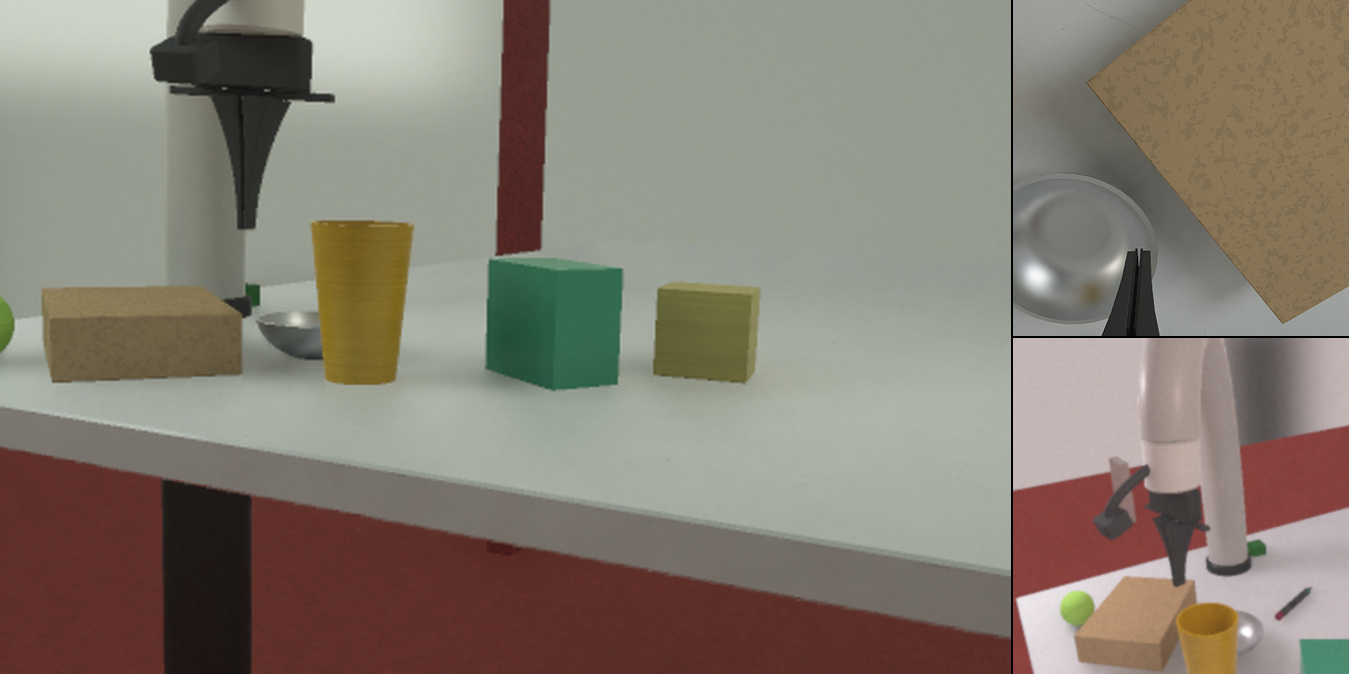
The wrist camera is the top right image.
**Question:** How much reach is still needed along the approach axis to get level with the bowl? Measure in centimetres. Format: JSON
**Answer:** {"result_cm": 9.5}

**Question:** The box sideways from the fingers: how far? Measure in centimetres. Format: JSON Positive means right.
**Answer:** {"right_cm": 6.4}

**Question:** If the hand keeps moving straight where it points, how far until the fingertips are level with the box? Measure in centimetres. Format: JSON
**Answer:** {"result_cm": 6.0}

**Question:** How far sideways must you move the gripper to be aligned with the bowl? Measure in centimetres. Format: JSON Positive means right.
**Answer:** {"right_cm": -6.0}

